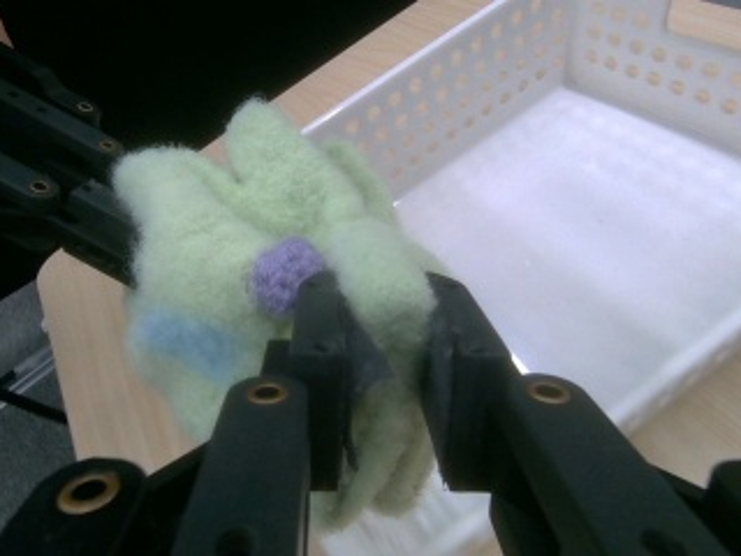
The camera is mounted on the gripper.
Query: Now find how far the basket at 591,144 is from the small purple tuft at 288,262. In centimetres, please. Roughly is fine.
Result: Approximately 28 cm.
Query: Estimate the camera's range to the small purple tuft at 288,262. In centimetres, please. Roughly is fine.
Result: About 9 cm.
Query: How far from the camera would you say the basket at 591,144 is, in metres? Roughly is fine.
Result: I'd estimate 0.31 m.
